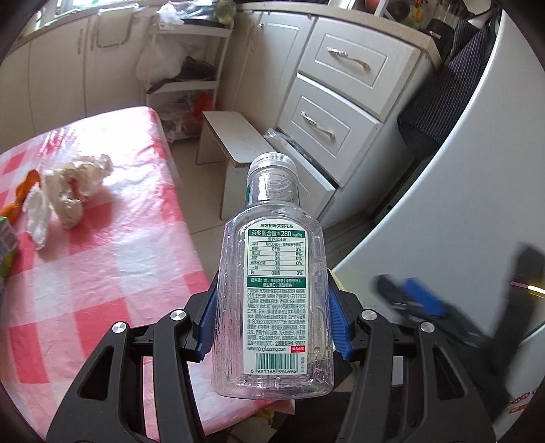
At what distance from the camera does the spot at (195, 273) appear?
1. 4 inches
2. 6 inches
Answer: 2. 6 inches
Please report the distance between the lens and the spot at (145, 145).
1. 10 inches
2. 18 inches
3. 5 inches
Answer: 1. 10 inches
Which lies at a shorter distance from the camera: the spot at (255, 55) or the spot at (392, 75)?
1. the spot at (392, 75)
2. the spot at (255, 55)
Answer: 1. the spot at (392, 75)
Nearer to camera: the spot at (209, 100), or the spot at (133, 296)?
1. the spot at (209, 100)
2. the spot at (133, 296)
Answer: 2. the spot at (133, 296)
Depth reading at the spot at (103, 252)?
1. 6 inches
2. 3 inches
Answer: 1. 6 inches
